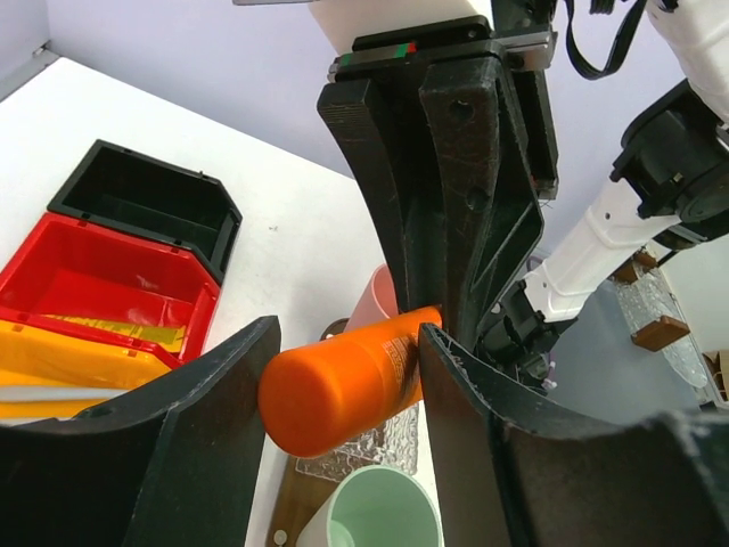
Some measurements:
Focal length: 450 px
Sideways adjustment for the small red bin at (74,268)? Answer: left: 30.6 cm
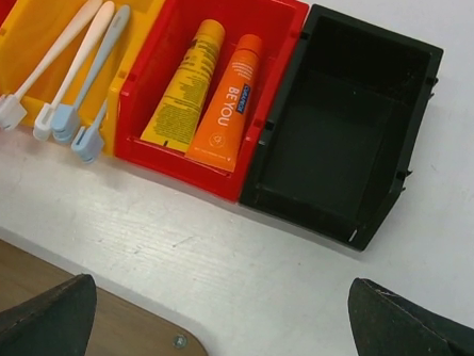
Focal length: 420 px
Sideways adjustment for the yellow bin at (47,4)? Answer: left: 16.6 cm
